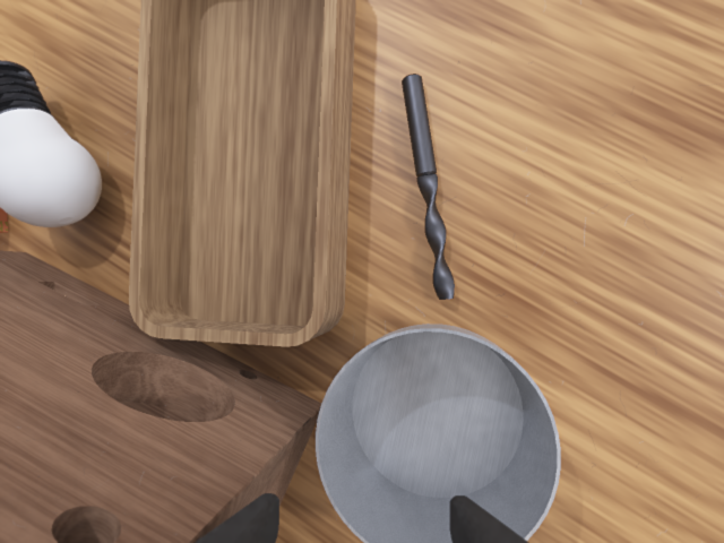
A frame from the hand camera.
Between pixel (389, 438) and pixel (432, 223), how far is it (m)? About 0.09 metres.
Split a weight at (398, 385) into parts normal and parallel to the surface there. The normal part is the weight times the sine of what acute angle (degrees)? About 90°.
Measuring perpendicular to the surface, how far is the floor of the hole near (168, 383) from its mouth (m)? About 0.02 metres.
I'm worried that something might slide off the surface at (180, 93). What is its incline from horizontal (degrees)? About 90°.
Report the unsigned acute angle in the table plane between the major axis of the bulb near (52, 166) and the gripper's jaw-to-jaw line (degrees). About 61°.
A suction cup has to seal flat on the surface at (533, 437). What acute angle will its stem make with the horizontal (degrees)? About 7°.
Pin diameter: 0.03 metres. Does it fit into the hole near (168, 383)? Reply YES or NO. YES.
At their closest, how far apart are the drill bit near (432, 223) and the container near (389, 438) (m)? About 0.01 metres.
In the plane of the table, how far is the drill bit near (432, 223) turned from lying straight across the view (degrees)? About 81°.
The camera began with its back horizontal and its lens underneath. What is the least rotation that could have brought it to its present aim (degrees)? About 10°.
